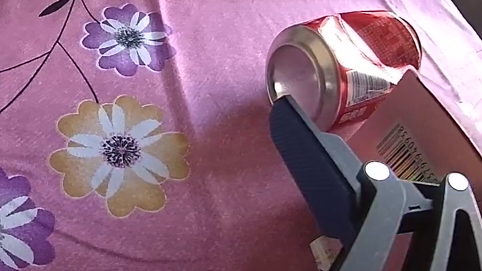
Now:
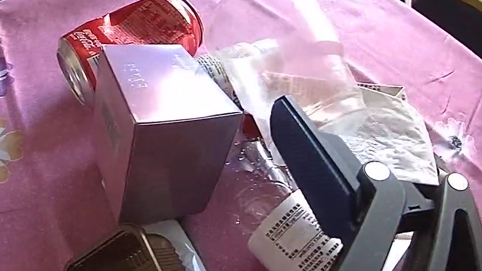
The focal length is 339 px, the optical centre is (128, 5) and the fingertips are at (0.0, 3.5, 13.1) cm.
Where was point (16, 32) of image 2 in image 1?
out of view
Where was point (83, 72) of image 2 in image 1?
[333, 81]
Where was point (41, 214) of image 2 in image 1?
out of view
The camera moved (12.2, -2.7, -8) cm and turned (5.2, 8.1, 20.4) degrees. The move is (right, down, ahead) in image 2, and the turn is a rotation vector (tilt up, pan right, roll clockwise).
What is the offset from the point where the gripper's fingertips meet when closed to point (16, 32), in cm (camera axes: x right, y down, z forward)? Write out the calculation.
In image 1: out of view, so can't triangulate
Depth by eye ≈ 35.8 cm
Right of the camera ≈ -12.4 cm
Down from the camera ≈ 3.0 cm
Offset = (right, down, depth) - fingertips = (-12.4, 3.0, 35.8) - (0.0, 3.5, 13.1) = (-12.4, -0.5, 22.7) cm
Between the fingers? no
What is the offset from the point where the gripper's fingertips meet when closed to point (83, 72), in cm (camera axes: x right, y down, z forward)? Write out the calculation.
In image 1: (333, 81)
Lens distortion: too large to triangulate
Depth by eye ≈ 22.8 cm
Right of the camera = (x - centre x) × depth / focal length = (83 - 128) × 22.8 / 339 = -3.0 cm
Down from the camera = (y - centre y) × depth / focal length = (72 - 5) × 22.8 / 339 = 4.5 cm
Offset = (right, down, depth) - fingertips = (-3.0, 4.5, 22.8) - (0.0, 3.5, 13.1) = (-3.0, 1.0, 9.7) cm
Between the fingers? no
